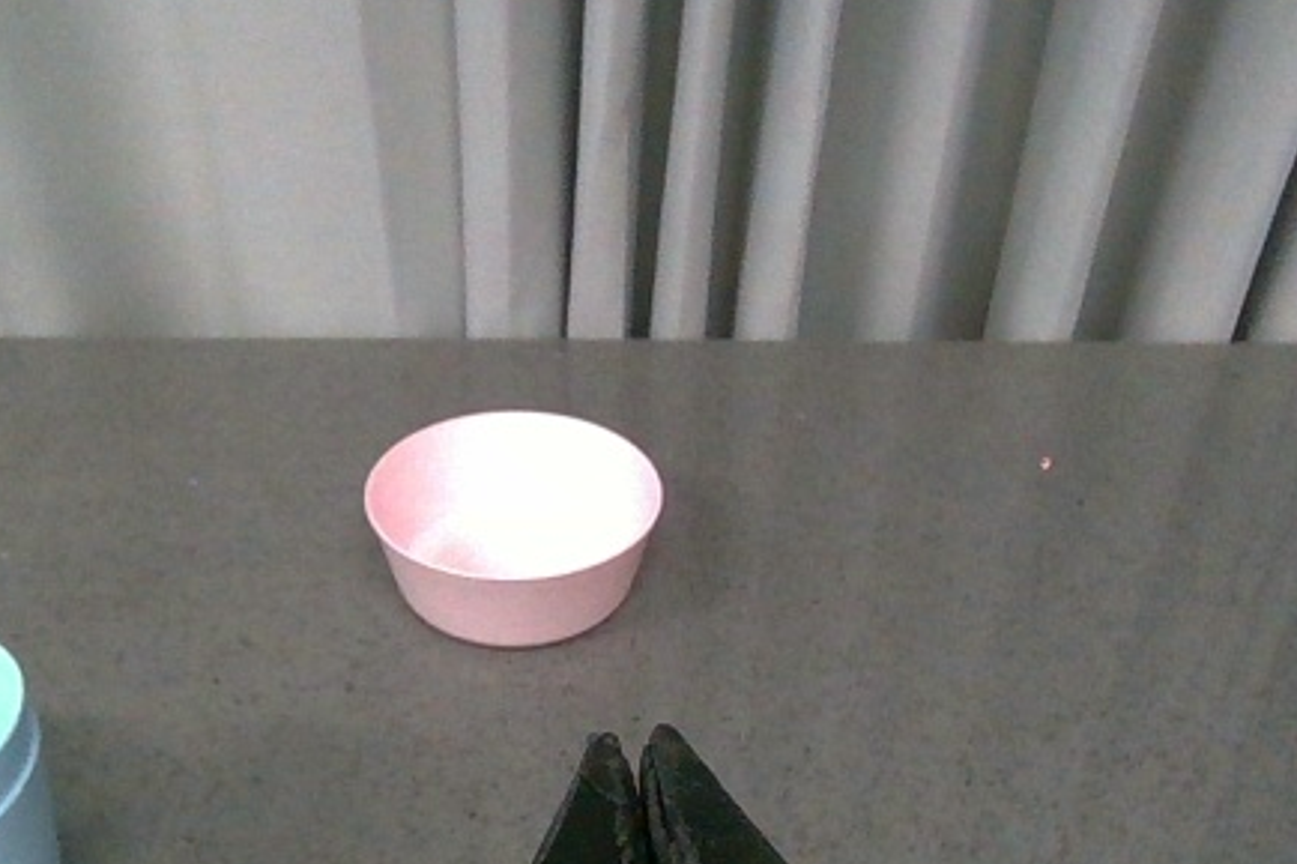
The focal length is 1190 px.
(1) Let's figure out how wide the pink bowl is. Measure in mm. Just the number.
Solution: 113
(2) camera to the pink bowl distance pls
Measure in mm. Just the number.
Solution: 536
